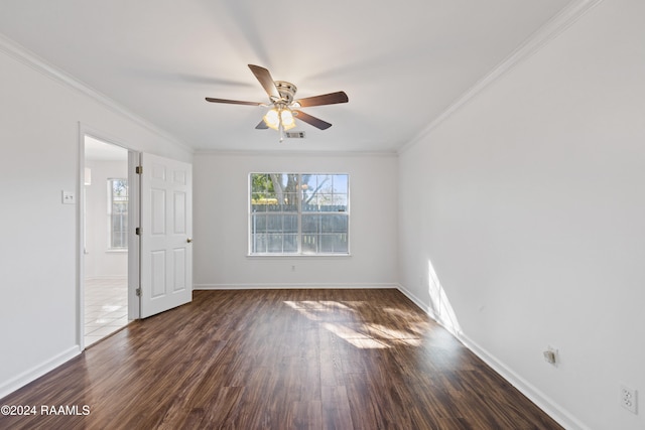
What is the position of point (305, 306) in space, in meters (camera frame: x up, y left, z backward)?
(-1.31, 0.24, -3.91)

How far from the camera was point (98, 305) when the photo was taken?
3.98m

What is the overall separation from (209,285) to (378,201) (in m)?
3.41

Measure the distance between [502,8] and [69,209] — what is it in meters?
3.60

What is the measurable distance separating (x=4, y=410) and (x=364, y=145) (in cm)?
460

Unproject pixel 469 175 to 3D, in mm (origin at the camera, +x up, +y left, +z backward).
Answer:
(388, -1449, -2701)

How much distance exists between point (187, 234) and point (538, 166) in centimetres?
425

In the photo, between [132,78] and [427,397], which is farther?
[132,78]

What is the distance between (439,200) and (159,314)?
392 centimetres

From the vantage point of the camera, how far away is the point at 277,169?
4.98 metres

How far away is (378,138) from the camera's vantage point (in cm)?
414

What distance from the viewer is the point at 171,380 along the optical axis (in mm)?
2150

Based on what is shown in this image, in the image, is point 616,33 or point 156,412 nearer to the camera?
point 616,33

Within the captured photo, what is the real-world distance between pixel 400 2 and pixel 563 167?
1.38 meters

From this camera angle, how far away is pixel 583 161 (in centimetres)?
154

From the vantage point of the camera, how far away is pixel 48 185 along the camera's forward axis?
2.27 metres

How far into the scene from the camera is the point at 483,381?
6.95ft

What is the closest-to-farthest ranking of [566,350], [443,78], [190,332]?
[566,350]
[443,78]
[190,332]

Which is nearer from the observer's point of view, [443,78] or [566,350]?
[566,350]

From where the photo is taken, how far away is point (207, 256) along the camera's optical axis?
193 inches

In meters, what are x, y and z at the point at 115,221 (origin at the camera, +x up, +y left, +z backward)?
(-0.13, 4.40, -5.81)

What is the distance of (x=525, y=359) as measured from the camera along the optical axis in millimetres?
1970

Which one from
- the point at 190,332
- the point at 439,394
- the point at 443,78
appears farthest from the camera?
the point at 190,332
